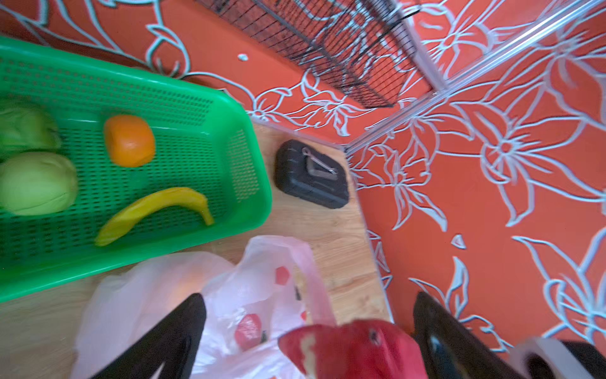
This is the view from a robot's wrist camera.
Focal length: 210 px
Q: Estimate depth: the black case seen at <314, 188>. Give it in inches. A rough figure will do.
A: 22 inches
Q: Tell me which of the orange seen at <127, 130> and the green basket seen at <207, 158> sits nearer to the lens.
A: the orange
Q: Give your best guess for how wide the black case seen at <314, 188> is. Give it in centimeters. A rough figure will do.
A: 14 centimeters
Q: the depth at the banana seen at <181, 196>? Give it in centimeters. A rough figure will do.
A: 36 centimeters
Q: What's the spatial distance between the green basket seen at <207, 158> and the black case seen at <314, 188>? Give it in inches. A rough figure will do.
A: 10 inches
